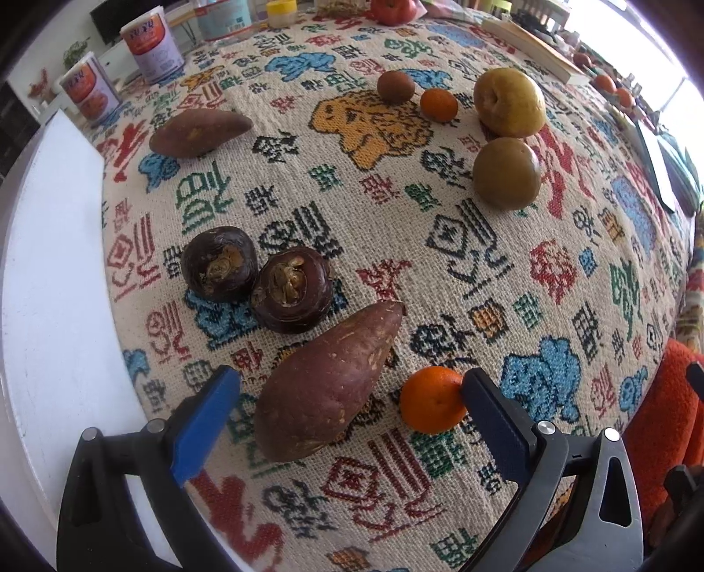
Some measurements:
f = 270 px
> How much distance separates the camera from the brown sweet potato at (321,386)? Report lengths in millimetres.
98 millimetres
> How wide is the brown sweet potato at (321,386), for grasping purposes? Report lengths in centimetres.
3.5 centimetres
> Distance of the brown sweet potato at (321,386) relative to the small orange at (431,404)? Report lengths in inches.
2.0 inches
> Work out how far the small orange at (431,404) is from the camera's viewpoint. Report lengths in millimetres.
109 millimetres
